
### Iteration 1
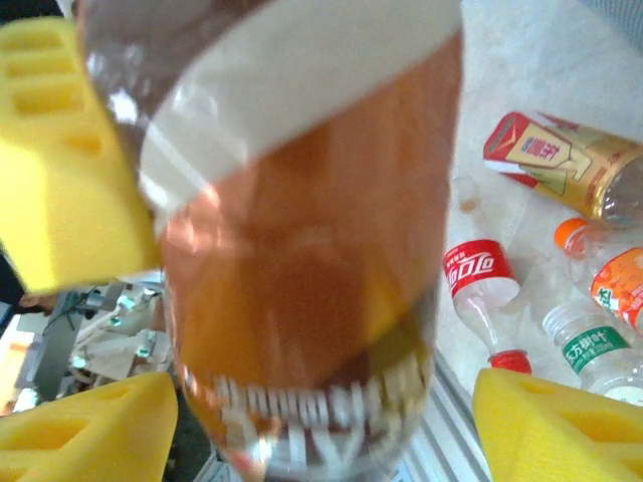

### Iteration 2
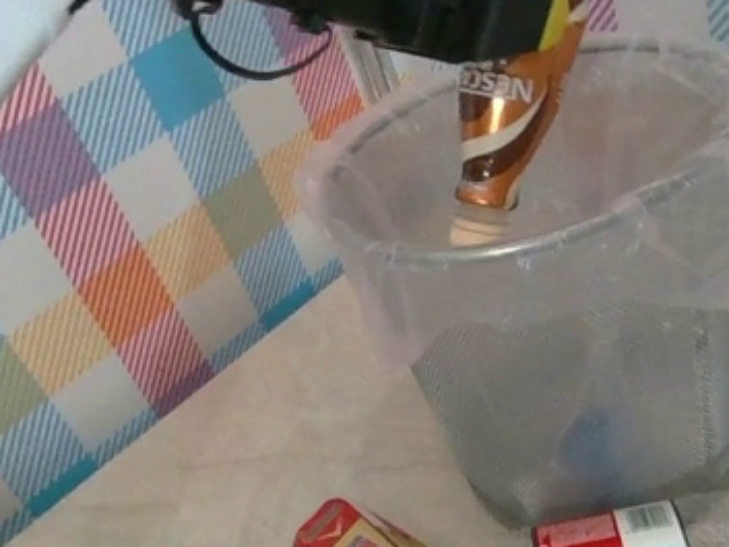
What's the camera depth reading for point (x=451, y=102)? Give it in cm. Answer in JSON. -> {"estimate_cm": 62.6}
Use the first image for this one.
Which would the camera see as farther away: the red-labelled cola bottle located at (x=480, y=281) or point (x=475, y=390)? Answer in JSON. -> {"estimate": "red-labelled cola bottle located at (x=480, y=281)"}
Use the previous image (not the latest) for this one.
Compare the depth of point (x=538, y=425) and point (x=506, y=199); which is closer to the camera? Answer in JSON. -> {"estimate": "point (x=538, y=425)"}
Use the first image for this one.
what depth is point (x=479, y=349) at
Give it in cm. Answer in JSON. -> {"estimate_cm": 39.9}
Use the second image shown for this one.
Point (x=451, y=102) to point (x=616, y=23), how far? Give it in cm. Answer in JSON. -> {"estimate_cm": 24.7}
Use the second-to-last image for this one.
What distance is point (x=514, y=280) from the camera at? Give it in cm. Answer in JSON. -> {"estimate_cm": 35.9}
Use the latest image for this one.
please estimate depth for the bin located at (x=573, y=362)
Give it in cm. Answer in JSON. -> {"estimate_cm": 46.7}
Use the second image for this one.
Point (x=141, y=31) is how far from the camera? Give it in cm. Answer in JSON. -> {"estimate_cm": 83.9}
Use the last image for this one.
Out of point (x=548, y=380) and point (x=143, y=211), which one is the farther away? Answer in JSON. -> {"estimate": "point (x=143, y=211)"}
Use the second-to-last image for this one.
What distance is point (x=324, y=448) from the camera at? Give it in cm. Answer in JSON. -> {"estimate_cm": 6.3}
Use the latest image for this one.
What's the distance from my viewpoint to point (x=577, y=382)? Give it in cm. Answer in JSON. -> {"estimate_cm": 47.9}
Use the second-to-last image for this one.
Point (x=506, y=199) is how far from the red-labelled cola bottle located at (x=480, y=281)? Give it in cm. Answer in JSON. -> {"estimate_cm": 12.5}
